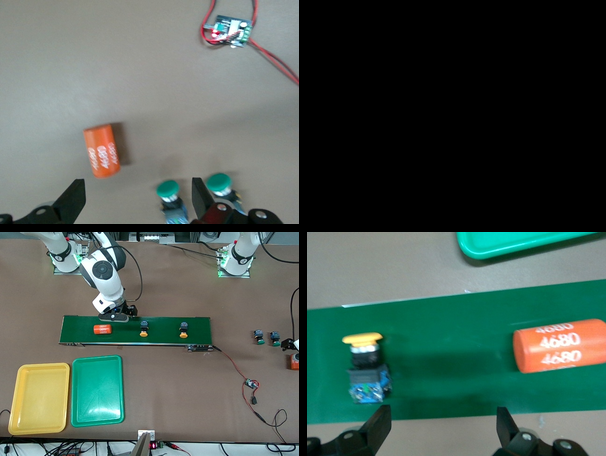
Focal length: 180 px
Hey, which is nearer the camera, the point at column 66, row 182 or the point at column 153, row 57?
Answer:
the point at column 153, row 57
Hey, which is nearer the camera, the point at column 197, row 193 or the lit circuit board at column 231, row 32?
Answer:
the point at column 197, row 193
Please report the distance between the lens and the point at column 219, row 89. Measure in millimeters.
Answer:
280 mm
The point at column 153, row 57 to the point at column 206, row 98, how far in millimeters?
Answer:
106 mm
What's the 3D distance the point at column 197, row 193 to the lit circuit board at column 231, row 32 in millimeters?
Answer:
229 mm
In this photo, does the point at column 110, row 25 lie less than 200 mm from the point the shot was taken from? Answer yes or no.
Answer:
no
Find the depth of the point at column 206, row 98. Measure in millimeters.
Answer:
285 mm
